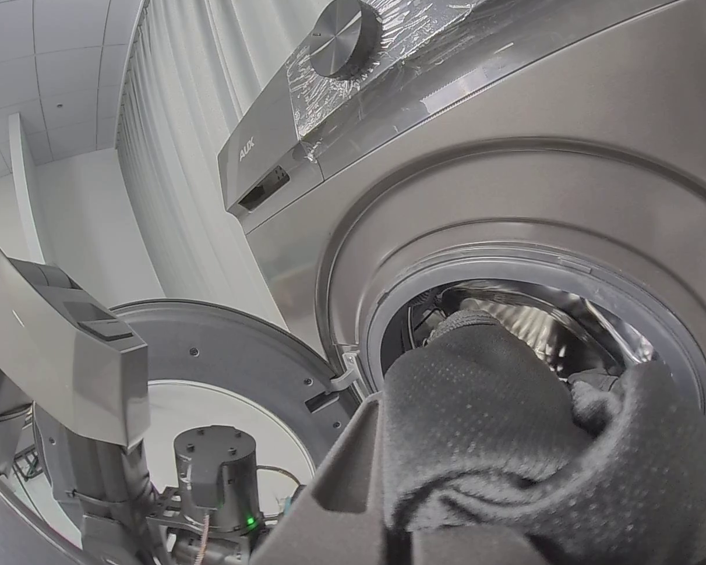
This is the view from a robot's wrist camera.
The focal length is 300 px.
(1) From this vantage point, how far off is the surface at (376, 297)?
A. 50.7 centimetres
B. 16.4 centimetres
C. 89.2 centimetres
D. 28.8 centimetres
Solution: D. 28.8 centimetres
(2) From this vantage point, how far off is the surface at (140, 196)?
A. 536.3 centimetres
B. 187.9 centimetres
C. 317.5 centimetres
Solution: C. 317.5 centimetres
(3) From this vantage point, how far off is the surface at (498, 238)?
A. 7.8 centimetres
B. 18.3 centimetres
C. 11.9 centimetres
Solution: B. 18.3 centimetres
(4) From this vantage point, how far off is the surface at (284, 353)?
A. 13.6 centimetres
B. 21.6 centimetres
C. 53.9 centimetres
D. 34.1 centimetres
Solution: D. 34.1 centimetres
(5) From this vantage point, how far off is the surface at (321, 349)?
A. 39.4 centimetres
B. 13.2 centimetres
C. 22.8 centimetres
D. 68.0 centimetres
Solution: A. 39.4 centimetres
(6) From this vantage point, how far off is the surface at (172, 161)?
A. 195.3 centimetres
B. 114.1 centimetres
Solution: A. 195.3 centimetres
